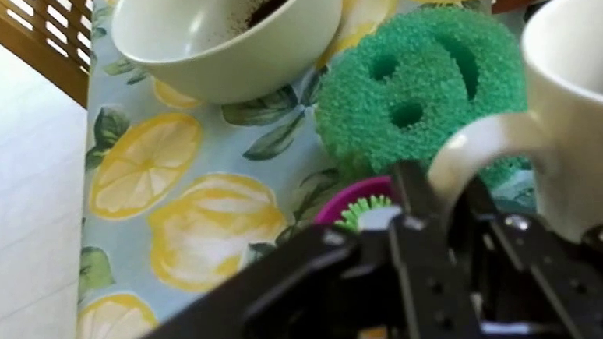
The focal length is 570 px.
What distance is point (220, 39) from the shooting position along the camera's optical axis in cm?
38.0

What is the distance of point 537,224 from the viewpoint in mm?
126

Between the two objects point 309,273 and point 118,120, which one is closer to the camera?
point 309,273

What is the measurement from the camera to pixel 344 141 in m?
0.25

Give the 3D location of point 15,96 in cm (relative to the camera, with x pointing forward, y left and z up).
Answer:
(205.5, 100.4, 26.1)

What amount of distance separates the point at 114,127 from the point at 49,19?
1.909ft

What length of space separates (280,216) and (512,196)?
0.369ft

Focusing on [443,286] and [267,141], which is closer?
[443,286]

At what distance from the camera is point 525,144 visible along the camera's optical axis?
0.459ft

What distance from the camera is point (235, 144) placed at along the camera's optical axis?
1.100ft

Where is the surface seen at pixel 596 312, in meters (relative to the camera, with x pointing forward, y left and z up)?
(0.090, -0.047, -0.023)

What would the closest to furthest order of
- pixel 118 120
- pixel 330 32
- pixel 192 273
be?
pixel 192 273 < pixel 330 32 < pixel 118 120

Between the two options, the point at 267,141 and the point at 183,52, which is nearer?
the point at 267,141

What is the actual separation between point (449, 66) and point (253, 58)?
4.03 inches

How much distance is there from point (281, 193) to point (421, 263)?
19.5 cm

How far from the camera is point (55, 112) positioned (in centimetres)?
188.8

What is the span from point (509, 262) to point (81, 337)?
250mm

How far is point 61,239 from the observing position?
60.46 inches

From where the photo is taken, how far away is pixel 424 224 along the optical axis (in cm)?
12.6

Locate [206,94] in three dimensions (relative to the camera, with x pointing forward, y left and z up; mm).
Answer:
(325, 53, 43)

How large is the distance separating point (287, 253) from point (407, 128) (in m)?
0.14

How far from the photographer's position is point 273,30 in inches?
11.14

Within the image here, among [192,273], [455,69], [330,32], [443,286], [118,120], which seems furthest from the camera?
[118,120]
